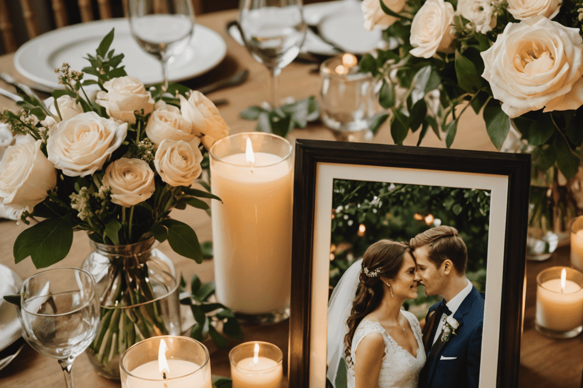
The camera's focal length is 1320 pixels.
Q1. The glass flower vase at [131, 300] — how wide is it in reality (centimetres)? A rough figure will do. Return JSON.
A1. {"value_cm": 8}

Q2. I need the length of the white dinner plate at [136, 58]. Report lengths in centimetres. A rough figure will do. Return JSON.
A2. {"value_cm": 27}

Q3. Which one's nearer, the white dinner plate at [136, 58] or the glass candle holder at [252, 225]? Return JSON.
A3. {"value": "glass candle holder"}

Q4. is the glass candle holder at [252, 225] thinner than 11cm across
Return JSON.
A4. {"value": true}

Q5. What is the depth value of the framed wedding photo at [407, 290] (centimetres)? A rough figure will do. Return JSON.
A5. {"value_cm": 114}

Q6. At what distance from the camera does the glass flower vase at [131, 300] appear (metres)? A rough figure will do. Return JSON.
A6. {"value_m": 1.21}

